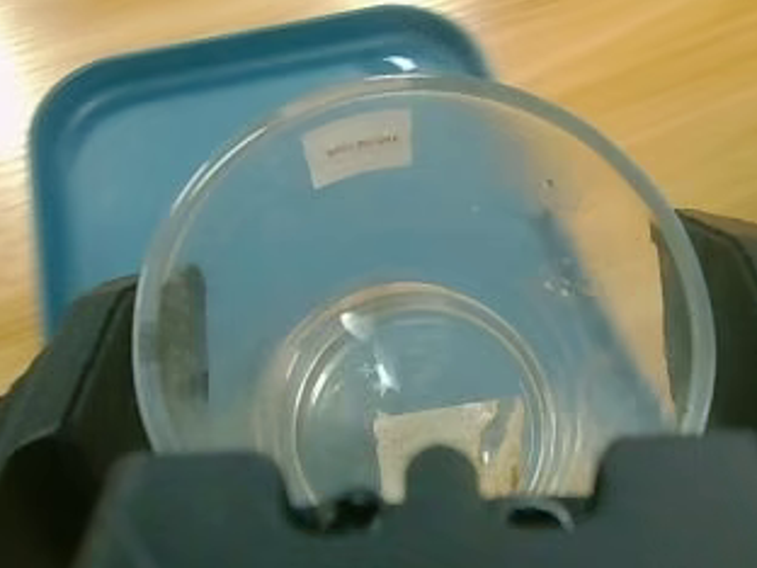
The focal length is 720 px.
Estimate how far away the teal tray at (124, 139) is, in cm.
26.6
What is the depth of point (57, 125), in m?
0.265
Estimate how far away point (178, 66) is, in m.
0.278
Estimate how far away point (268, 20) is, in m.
0.297
